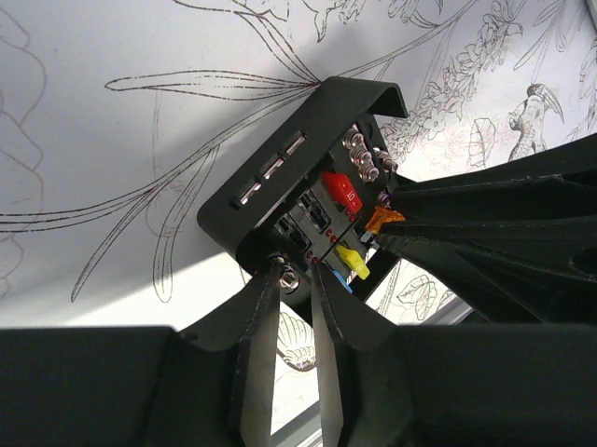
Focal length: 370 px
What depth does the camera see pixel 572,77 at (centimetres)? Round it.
Roughly 32 centimeters

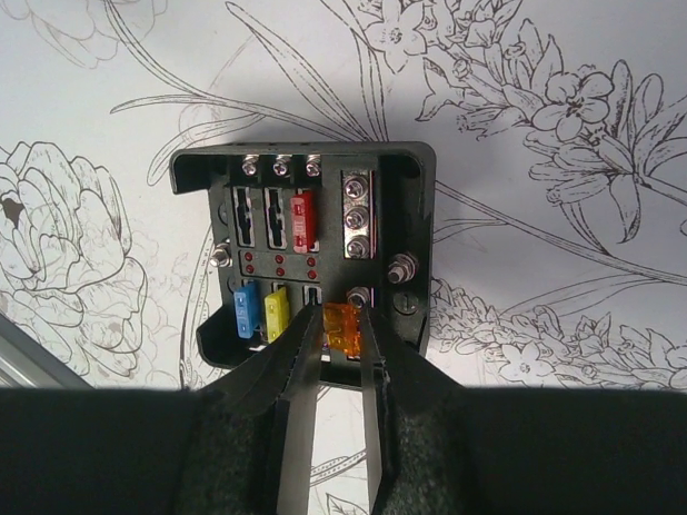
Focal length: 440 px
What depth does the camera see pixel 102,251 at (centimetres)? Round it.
Roughly 22 centimeters

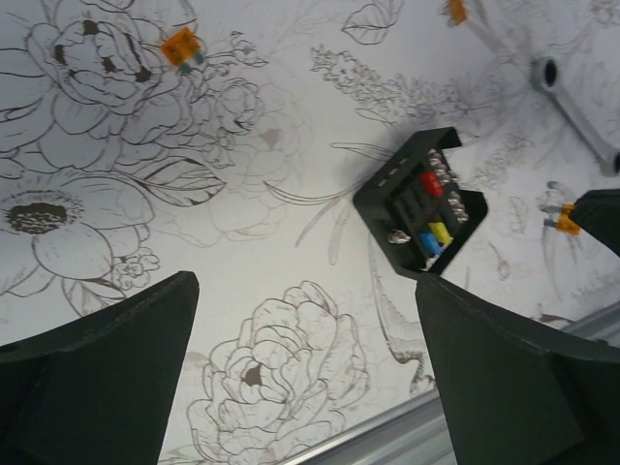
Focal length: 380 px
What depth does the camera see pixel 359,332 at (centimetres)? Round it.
Roughly 30 centimeters

